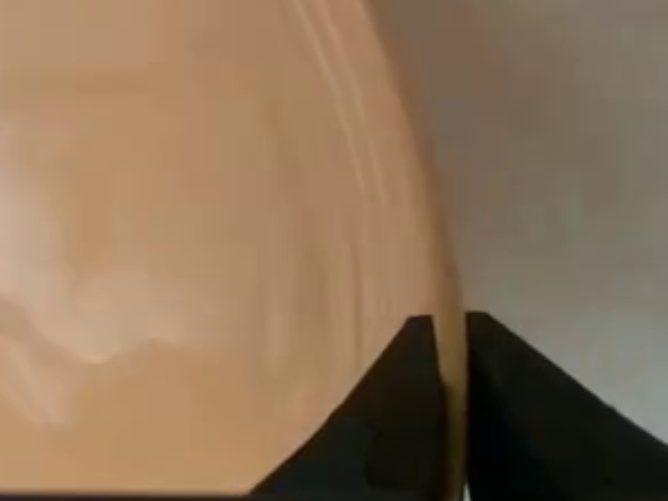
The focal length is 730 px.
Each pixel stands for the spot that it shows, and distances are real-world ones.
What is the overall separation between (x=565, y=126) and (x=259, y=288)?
105 mm

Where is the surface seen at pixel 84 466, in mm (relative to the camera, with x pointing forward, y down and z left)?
(183, 53, 61)

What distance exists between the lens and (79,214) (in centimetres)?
17.9

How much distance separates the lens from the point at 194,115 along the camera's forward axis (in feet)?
0.521

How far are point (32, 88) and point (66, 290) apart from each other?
0.165ft

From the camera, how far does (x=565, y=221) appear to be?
217 millimetres

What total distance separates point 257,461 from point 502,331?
0.084 meters

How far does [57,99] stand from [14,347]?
6.7 cm

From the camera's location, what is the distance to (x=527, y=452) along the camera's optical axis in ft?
0.217

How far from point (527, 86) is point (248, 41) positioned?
9.7 cm

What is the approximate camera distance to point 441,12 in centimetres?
21.6

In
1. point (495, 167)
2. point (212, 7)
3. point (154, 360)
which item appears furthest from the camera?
point (495, 167)

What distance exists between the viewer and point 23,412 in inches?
7.59

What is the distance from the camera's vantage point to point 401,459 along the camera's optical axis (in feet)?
0.208

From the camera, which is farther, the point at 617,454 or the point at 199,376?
the point at 199,376

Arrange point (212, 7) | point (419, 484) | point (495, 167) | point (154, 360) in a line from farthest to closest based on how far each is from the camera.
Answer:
point (495, 167), point (154, 360), point (212, 7), point (419, 484)

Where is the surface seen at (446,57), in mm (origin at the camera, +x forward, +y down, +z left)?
(221, -60, -35)

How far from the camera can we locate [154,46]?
0.519ft

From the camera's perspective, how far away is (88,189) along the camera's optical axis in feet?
0.578

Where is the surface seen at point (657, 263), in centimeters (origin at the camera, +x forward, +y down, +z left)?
(20.5, 0.4, -9.4)

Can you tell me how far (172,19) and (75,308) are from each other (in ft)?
0.255

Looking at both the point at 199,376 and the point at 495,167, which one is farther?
the point at 495,167
